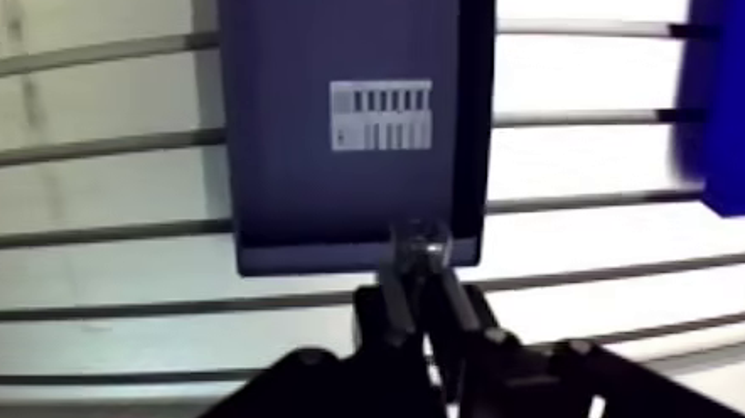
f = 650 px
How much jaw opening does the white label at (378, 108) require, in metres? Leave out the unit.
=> 0.034
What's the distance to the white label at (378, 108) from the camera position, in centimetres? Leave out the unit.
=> 31.5
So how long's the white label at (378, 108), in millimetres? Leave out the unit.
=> 50
